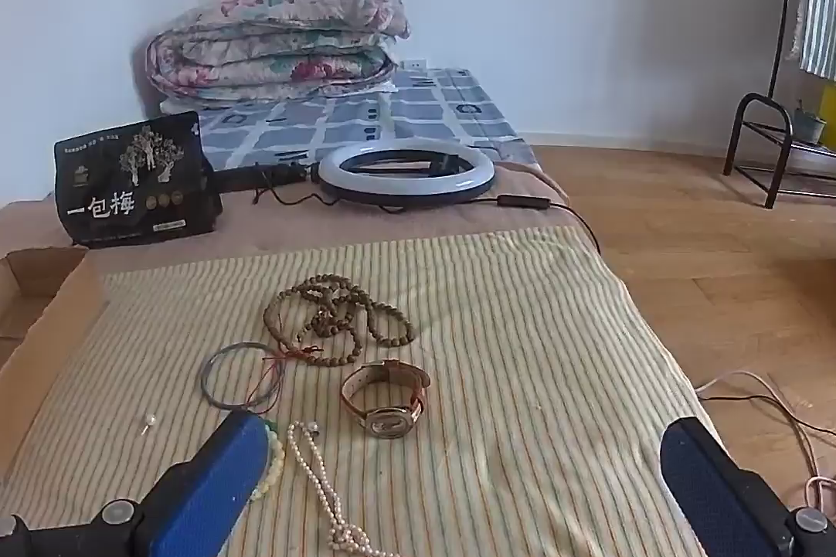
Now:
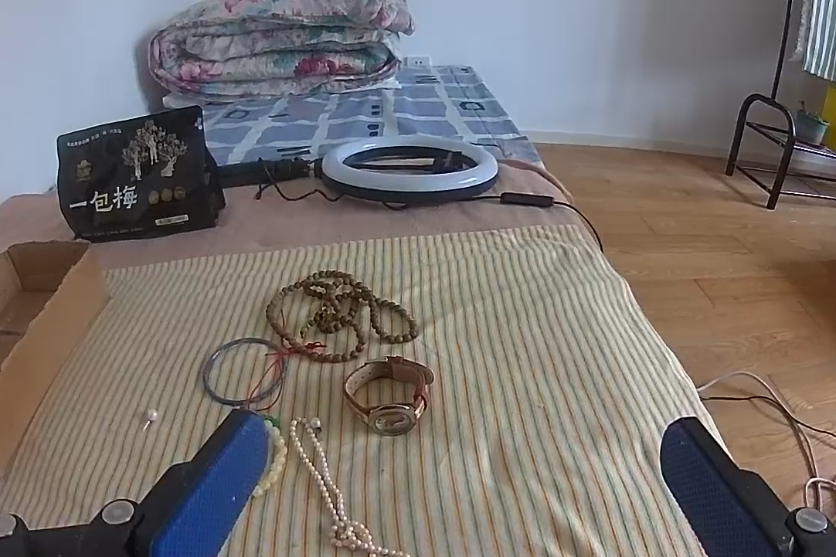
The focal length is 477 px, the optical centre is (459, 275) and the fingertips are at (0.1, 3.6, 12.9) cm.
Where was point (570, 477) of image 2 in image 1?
[568, 480]
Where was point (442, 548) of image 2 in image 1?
[440, 551]
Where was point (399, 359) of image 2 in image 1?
[395, 362]
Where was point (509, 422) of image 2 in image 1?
[507, 426]
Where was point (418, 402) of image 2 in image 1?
[415, 405]
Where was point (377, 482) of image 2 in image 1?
[375, 485]
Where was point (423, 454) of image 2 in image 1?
[420, 457]
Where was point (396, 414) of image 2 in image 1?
[393, 417]
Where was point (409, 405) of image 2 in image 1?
[406, 408]
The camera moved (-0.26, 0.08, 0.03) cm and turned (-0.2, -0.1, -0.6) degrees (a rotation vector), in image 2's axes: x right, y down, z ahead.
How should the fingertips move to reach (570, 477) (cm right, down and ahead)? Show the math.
Same point in image 1: (568, 480)
Lens distortion: too large to triangulate
Depth by eye ≈ 28.4 cm
Right of the camera ≈ 7.2 cm
Down from the camera ≈ 13.1 cm
From the fingertips = (right, down, depth) - fingertips = (7.2, 13.1, 28.4) - (0.1, 3.6, 12.9) = (7.1, 9.5, 15.5) cm
If I closed now, would that point be between the fingertips? no
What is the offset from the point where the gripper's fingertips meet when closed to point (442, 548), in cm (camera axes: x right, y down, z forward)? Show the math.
Same point in image 1: (440, 551)
Lens distortion: too large to triangulate
Depth by eye ≈ 24.2 cm
Right of the camera ≈ -1.0 cm
Down from the camera ≈ 15.7 cm
From the fingertips = (right, down, depth) - fingertips = (-1.0, 15.7, 24.2) - (0.1, 3.6, 12.9) = (-1.1, 12.1, 11.3) cm
If I closed now, would that point be between the fingertips? no
